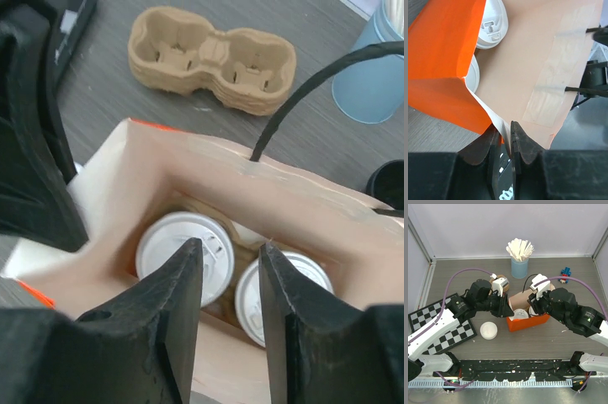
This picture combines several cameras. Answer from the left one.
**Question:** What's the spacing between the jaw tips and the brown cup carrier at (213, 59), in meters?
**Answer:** roughly 0.371 meters

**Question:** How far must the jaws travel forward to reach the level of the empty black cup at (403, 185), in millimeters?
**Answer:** Roughly 220 millimeters ahead of the tips.

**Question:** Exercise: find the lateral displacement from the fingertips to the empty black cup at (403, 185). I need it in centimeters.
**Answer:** That's 20.5 centimeters to the right.

